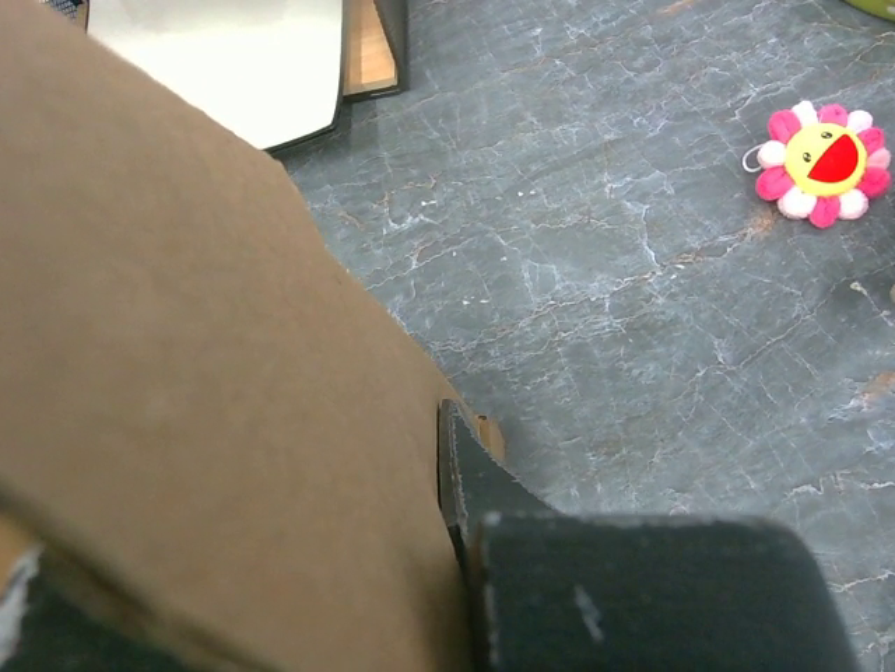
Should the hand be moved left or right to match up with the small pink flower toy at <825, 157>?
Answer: right
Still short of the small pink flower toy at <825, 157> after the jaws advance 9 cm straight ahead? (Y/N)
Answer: Y.
